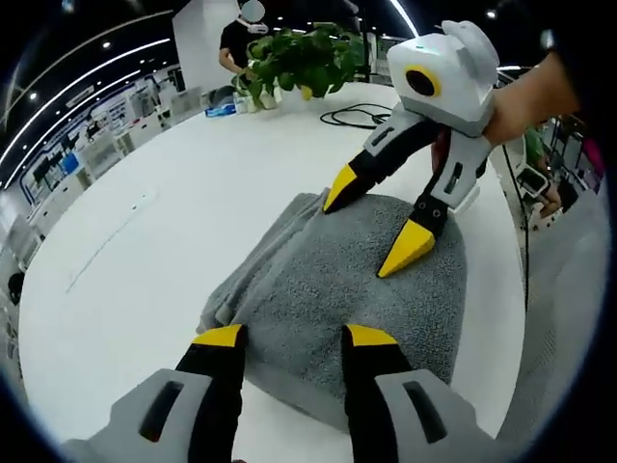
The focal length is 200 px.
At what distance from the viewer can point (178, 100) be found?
1767mm

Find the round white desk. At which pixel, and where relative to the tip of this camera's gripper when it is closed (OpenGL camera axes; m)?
(174,221), offset (-0.178, 0.071, -0.121)

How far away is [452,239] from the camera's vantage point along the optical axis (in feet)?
0.47

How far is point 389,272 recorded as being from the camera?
13.6 centimetres

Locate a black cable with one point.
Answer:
(362,115)

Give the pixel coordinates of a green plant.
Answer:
[304, 58]

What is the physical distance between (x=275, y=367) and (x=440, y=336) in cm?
10.9

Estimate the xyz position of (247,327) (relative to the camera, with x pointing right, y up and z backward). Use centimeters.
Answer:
(-3.6, -5.8, -11.9)

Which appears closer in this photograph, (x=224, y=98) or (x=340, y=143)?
(x=340, y=143)

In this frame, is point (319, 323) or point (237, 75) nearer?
point (319, 323)

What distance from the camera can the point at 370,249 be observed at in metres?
0.15

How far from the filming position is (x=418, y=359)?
0.312 ft

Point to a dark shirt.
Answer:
[235, 43]

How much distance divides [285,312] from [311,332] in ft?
0.07

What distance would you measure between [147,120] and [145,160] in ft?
6.75

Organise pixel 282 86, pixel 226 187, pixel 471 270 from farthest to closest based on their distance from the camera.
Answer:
pixel 282 86
pixel 226 187
pixel 471 270

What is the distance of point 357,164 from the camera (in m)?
0.18

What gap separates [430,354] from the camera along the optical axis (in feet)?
0.31

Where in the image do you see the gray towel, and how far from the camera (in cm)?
(337,290), 13.6 cm

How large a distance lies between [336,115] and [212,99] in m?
0.52

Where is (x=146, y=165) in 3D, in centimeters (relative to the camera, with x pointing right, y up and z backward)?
(-44.8, 20.2, -43.1)

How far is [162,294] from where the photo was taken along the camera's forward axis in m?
0.17
